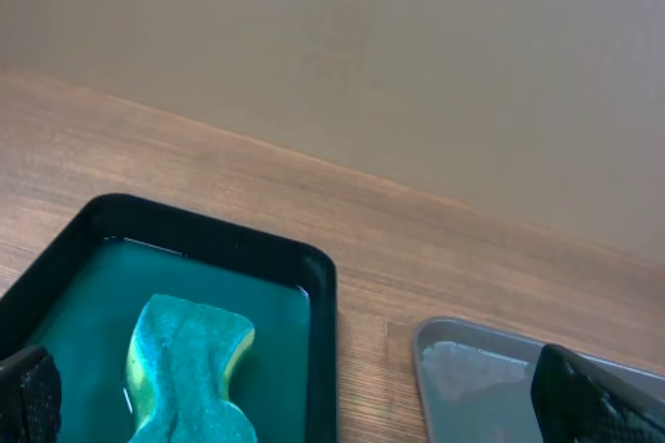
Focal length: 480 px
> What left-right shift would put the TCP in line with the tray at column 138, row 248?
[A] 12 centimetres right [B] 12 centimetres left
[B]
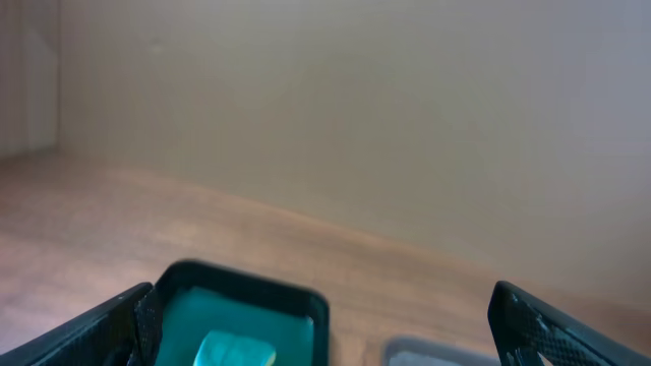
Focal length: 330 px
> What left-right shift would put the TCP in line with the green sponge at column 227, row 350?
[A] 9 centimetres left [B] 9 centimetres right
[A]
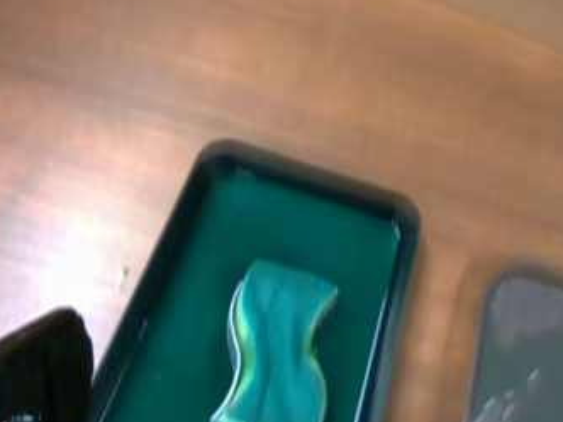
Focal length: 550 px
> What left-right shift would put the TCP in line with the tray at column 268, row 209?
[A] 8 centimetres right [B] 8 centimetres left
[B]
